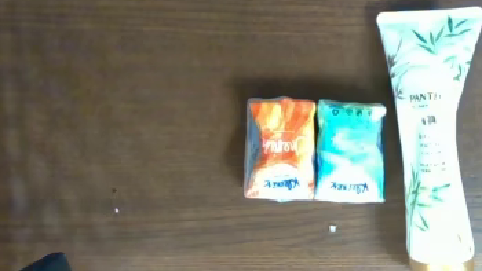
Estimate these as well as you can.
If you covered the half of the photo that doesn't show the tube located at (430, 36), which half would stay visible, left or right? Answer: right
If the left half of the photo were blacked out, could you still see the tube? Answer: yes
